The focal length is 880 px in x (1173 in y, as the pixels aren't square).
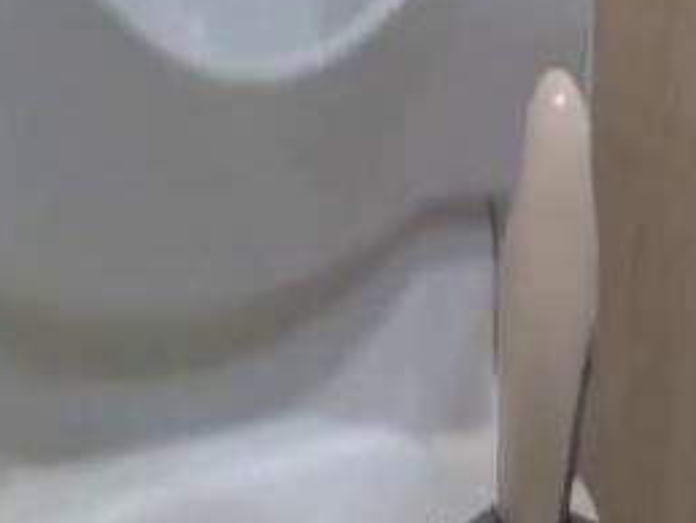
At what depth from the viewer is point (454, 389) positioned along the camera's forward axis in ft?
1.368

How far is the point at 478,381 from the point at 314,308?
9.8 cm

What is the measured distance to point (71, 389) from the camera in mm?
322

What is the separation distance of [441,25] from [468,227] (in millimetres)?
90

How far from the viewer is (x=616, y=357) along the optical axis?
765 mm

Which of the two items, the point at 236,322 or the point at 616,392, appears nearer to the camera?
the point at 236,322

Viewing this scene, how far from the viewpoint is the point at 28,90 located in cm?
26.7

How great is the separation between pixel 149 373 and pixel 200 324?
0.022 m

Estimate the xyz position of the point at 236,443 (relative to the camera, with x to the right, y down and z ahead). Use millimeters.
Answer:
(-43, 54, 360)

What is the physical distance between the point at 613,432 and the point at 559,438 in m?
0.628

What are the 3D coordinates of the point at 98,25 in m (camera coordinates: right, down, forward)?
(-0.071, -0.051, 0.270)

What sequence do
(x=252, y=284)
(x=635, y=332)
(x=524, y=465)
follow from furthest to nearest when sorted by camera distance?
1. (x=635, y=332)
2. (x=252, y=284)
3. (x=524, y=465)

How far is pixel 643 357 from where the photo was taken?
0.742 meters

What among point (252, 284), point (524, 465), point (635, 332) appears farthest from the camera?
point (635, 332)

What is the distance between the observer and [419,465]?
1.302 feet

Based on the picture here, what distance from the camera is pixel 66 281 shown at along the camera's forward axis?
0.301 meters

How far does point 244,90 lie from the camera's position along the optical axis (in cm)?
30.3

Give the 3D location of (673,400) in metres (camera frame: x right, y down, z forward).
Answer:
(0.278, 0.090, 0.718)

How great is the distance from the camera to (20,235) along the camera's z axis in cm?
28.5

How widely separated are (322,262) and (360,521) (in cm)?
8.2

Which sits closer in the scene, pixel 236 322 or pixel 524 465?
pixel 524 465

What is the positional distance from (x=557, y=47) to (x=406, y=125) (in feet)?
0.294
